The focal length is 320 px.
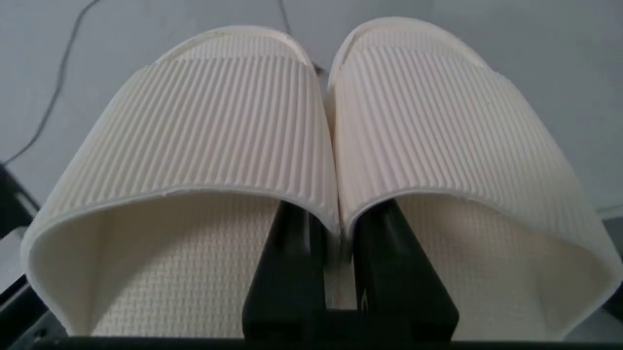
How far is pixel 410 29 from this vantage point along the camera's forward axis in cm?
18.0

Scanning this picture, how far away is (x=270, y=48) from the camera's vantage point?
0.170 m
